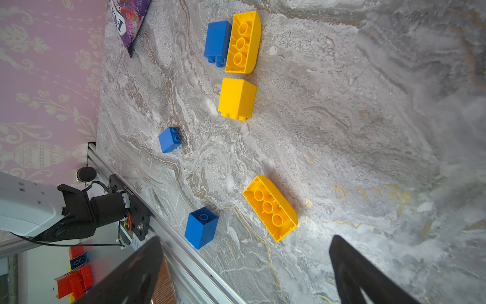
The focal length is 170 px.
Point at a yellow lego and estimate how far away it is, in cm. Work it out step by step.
Location: (276, 212)
Edge pixels: (258, 215), (284, 197)
Size in the image = sqrt((284 - 258)^2 + (215 - 197)^2) = 32 px
Real size ≈ 3.7 cm
Distance = focal length * real size / size in the image = 170 * 3.7 / 32 = 19.7 cm
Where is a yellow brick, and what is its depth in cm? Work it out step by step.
Location: (238, 91)
Edge pixels: (220, 96), (254, 102)
Size in the image = sqrt((254 - 220)^2 + (102 - 96)^2) = 35 px
Real size ≈ 4.3 cm
Distance = focal length * real size / size in the image = 170 * 4.3 / 35 = 20.9 cm
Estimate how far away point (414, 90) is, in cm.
14.1
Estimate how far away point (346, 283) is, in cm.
8.2
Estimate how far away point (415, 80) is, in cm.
14.0
